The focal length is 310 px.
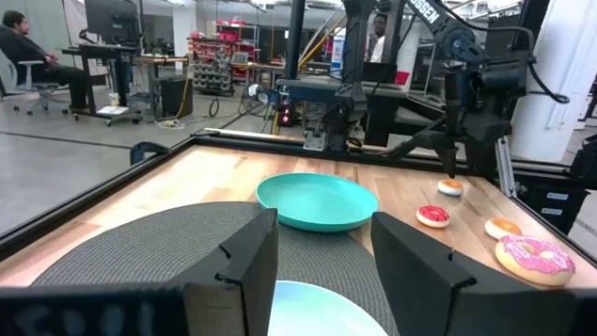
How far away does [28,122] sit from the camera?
314.8 centimetres

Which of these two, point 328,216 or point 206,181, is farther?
point 206,181

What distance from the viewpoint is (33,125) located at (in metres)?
3.101

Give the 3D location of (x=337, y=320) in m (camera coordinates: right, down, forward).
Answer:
(0.036, 0.139, 0.276)

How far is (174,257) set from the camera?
35.9 centimetres

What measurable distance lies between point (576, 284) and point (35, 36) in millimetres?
5174

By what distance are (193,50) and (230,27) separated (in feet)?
1.987

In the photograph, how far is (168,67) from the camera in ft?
13.910

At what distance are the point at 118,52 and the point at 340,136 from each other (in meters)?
3.685

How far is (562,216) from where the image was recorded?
701 millimetres

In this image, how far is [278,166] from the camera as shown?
64.9cm

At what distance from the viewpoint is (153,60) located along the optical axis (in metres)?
3.625

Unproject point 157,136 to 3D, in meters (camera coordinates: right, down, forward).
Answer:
(-1.426, -0.323, 3.087)

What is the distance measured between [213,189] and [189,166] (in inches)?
4.37

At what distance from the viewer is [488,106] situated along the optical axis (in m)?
0.538

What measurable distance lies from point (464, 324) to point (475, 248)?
44.5cm

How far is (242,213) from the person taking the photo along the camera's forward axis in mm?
453

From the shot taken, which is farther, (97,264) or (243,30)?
(243,30)

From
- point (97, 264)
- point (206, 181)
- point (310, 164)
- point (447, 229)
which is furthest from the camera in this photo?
point (310, 164)

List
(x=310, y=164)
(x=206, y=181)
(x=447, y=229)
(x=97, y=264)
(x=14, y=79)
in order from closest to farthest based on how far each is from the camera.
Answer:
(x=97, y=264), (x=447, y=229), (x=206, y=181), (x=310, y=164), (x=14, y=79)

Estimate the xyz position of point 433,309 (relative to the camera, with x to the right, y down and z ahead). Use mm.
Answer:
(31, 32, 68)

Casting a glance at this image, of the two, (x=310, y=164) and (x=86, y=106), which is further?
(x=86, y=106)

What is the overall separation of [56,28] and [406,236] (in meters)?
5.062
